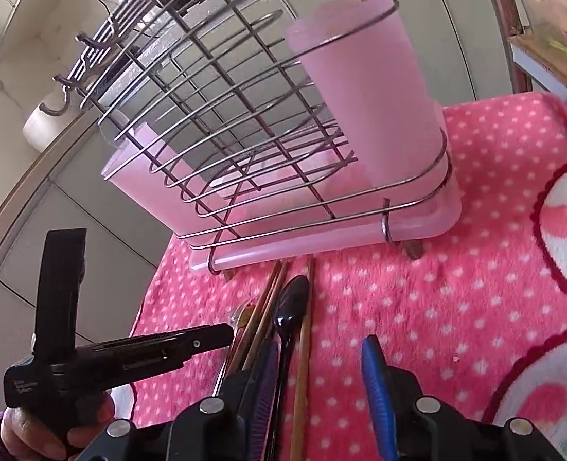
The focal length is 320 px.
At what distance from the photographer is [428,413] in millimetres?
67

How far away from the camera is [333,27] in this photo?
0.119 m

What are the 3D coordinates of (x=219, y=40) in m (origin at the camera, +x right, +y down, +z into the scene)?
(-0.204, -0.569, 0.812)

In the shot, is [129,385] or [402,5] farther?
[402,5]

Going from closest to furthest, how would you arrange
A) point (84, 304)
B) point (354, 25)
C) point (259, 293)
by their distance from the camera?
1. point (354, 25)
2. point (259, 293)
3. point (84, 304)

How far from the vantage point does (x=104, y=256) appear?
0.916 meters

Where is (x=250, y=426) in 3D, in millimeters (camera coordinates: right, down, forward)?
(-9, 48, 68)

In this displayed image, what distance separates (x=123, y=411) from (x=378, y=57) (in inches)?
15.78

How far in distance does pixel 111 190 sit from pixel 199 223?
900mm

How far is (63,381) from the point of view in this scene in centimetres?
13.3

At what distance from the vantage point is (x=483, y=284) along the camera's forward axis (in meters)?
0.169

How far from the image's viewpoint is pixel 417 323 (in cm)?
18.1

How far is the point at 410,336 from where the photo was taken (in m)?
0.179

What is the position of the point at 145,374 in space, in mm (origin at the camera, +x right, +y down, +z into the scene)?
(-86, 83, 163)

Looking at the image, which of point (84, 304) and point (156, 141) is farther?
point (84, 304)

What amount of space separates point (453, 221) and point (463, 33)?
83.0cm

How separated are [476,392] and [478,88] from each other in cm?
97.0

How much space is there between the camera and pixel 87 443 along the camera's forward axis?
149 mm

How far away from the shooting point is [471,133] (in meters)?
0.247

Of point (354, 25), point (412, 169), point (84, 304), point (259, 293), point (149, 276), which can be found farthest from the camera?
point (149, 276)

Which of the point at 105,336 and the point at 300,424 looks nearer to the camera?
the point at 300,424

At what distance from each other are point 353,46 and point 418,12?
80.9 centimetres

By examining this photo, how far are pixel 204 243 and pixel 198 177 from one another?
0.065 m
